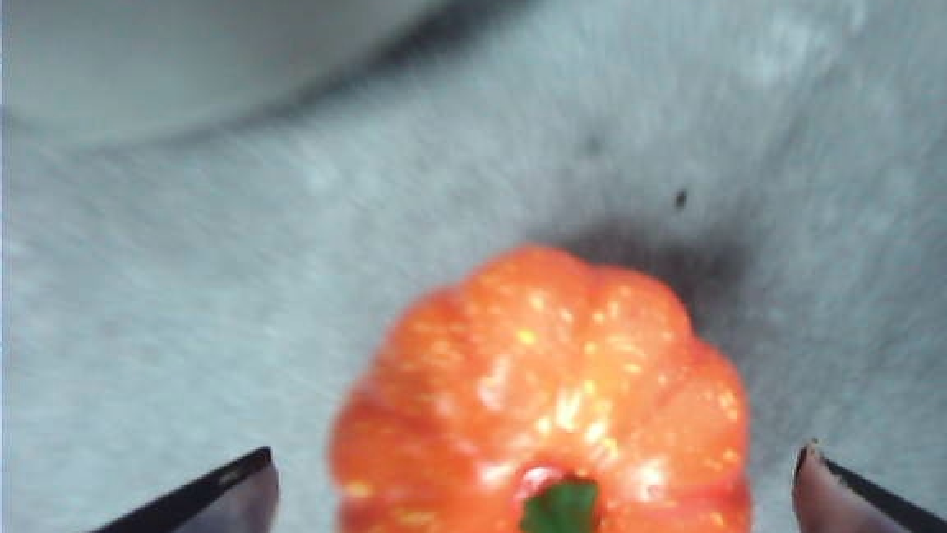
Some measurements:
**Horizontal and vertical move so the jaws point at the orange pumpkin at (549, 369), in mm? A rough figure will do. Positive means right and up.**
[2, 19]

